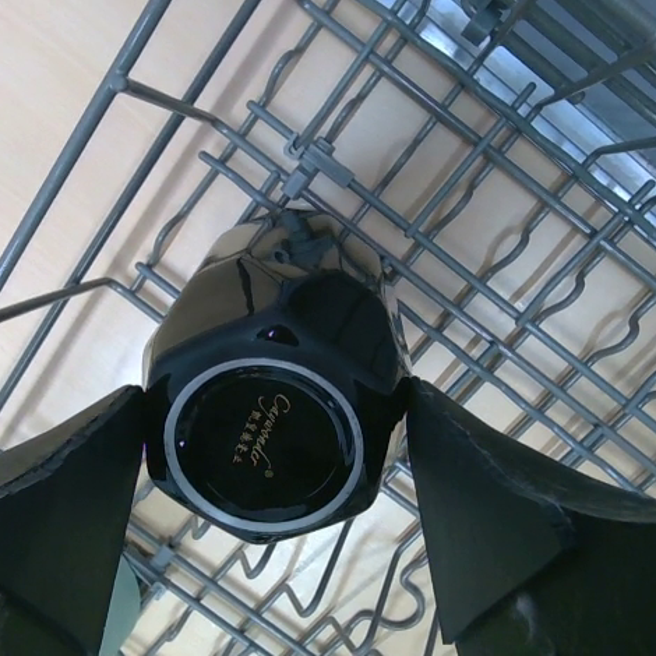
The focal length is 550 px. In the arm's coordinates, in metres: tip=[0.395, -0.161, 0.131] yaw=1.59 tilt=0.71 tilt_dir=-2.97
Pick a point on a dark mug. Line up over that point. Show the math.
Dark mug: at (265, 440)
Spot straight below the gripper: (276, 396)
Offset right in the image ≈ 0.001 m
Offset up in the image ≈ -0.004 m
Image right, in the arm's axes = (cos(yaw), sin(yaw)) = (cos(1.59), sin(1.59)) = (-0.019, 1.000)
Image up, in the arm's axes = (-sin(yaw), cos(yaw)) = (-1.000, -0.019)
Move = offset right × image right + offset up × image up = 0.001 × (-0.019, 1.000) + (-0.004) × (-1.000, -0.019) = (0.004, 0.001) m
Goal = tip + move = (0.395, -0.161) + (0.004, 0.001) = (0.399, -0.160) m
Distance to move = √(0.004² + 0.001²) = 0.004 m
Already lined up (within 0.02 m)? 0.004 < 0.02, so yes
